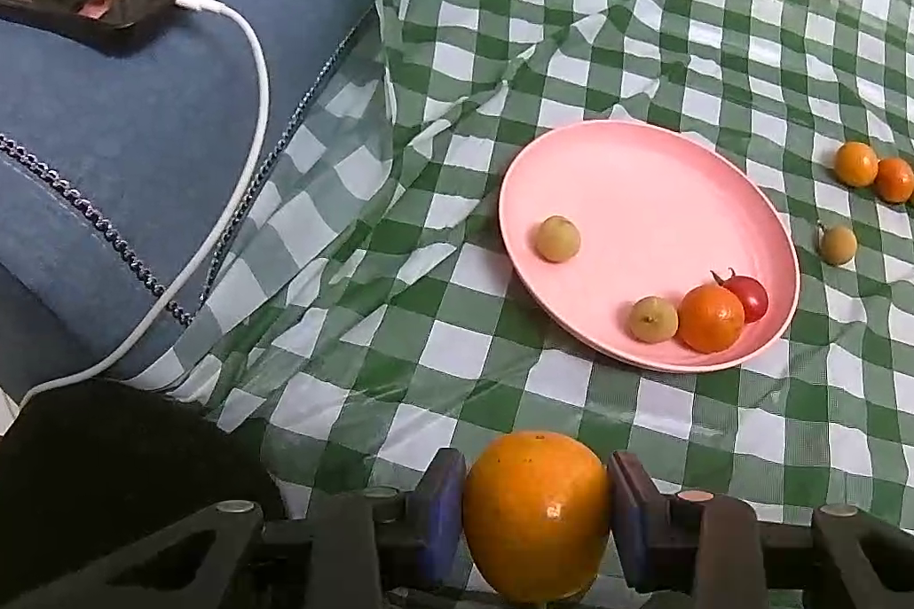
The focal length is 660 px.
Q1. To find the round pink plastic plate near (657, 206) in a copy of this photo rotated 180 degrees, should you look on the right or left?
A1. Left

Q2. Switching sharp focus from the orange tomato near (894, 183) to the round orange citrus fruit near (535, 490), should the focus distance move nearer or farther?
A2. Nearer

Q3. After rotating the image a quarter turn to the left, would the orange tomato near (894, 183) sit below or above the round orange citrus fruit near (535, 490)?
A3. Above

Q4. After img = np.fliplr(img), which side of the orange tomato near (894, 183) is the round orange citrus fruit near (535, 490) on, left or right?
A4. Right

